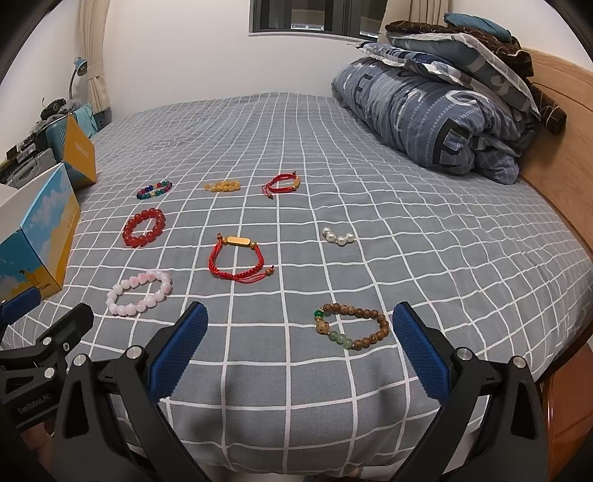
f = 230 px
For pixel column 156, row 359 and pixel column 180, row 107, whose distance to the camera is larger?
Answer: pixel column 180, row 107
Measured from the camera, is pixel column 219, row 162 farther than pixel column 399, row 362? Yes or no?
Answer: Yes.
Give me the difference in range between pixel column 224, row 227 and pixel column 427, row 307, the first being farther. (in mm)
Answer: 89
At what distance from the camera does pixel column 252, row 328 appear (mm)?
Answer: 182
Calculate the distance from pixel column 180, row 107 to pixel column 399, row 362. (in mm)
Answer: 1346
